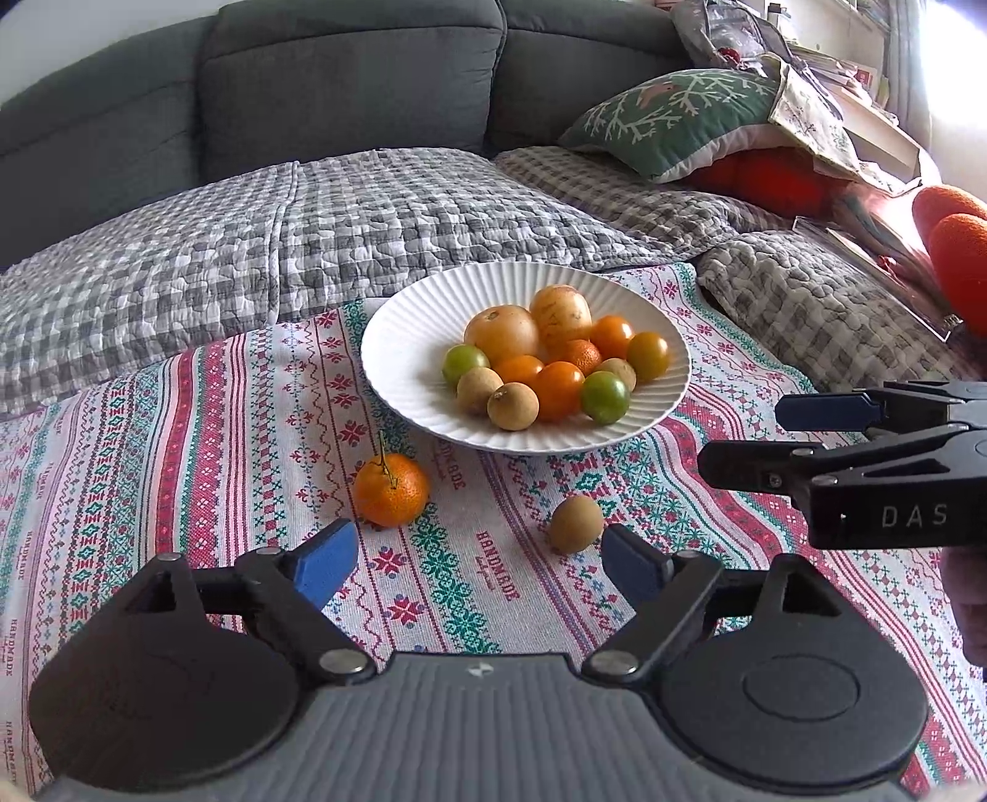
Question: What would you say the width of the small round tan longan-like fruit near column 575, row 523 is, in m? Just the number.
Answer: 0.03

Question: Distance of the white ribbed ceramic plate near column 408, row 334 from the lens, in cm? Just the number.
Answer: 31

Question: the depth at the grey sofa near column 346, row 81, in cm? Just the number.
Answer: 63

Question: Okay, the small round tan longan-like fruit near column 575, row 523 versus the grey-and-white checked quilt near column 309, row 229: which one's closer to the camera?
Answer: small round tan longan-like fruit

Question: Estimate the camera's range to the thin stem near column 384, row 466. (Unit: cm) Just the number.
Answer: 22

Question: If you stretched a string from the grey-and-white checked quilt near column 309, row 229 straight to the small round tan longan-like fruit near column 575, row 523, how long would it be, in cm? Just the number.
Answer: 36

